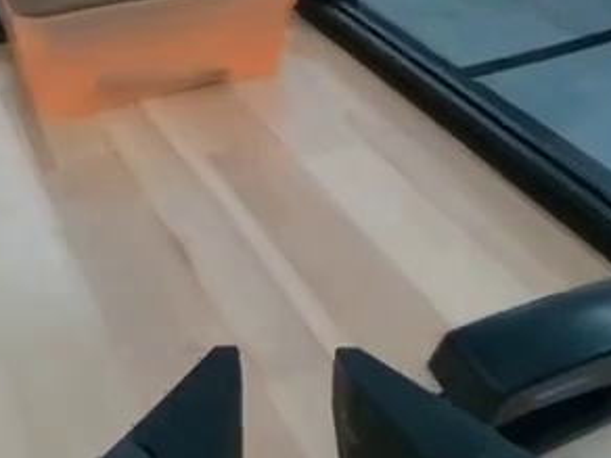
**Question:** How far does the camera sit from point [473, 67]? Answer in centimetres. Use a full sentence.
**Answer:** The depth of point [473, 67] is 237.6 cm.

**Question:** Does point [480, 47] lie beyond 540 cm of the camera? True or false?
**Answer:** false

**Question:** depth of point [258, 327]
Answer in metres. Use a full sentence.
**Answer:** The estimated depth of point [258, 327] from the camera is 0.302 m.

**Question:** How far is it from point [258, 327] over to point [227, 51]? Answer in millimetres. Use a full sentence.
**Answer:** The straight-line distance between point [258, 327] and point [227, 51] is 218 mm.

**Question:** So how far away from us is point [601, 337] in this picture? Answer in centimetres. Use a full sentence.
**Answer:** Point [601, 337] has a depth from the camera of 24.8 cm.

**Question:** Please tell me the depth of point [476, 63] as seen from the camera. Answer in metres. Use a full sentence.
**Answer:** From the viewpoint of this photo, point [476, 63] is 2.406 m away.

